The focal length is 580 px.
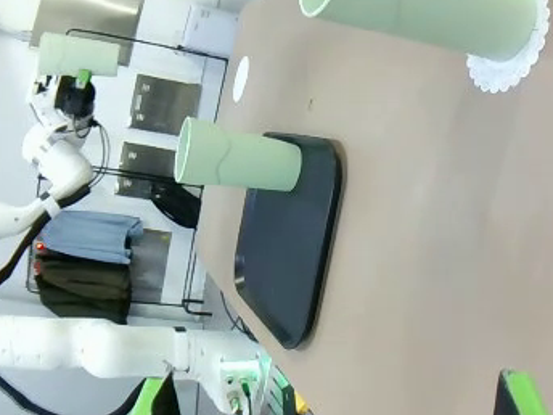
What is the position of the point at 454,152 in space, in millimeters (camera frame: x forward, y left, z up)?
(469, -147, 47)

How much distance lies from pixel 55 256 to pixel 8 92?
4.360ft

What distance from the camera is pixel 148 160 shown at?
4.542 metres

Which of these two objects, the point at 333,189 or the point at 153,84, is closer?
the point at 333,189

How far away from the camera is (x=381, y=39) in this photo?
0.624 meters

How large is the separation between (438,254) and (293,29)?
57.3 cm

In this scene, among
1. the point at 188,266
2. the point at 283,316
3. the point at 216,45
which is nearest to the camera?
the point at 283,316

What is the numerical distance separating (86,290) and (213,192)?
3.412 meters

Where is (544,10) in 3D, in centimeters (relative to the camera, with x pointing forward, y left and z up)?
(37.9, -19.3, 14.6)

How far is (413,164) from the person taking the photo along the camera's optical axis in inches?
20.59

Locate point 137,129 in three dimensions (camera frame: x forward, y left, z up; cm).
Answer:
(447.7, 109.4, 61.2)

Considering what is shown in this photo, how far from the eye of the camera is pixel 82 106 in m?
1.220

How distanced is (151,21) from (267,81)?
3713 mm

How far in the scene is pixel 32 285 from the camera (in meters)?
4.427

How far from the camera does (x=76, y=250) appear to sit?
4.415 m

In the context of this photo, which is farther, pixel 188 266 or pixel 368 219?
pixel 188 266

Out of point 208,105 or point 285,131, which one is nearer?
point 285,131

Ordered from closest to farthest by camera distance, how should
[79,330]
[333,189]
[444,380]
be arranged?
[444,380]
[333,189]
[79,330]

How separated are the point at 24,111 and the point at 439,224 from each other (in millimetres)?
4356

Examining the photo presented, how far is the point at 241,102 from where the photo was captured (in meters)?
1.159

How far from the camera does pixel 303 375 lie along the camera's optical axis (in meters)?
0.683

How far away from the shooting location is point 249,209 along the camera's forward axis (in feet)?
3.159

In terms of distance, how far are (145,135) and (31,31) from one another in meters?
1.247
